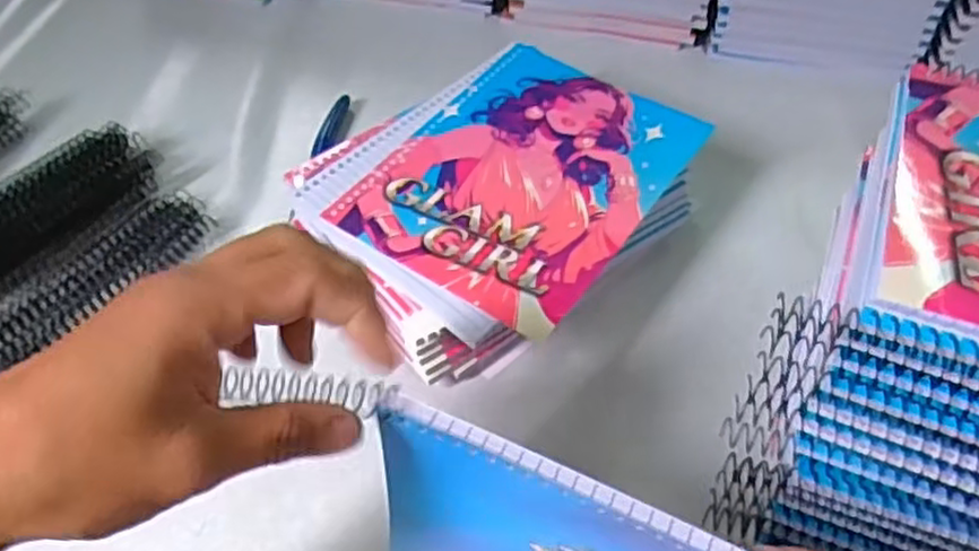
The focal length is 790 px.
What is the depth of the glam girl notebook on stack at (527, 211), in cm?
46.3
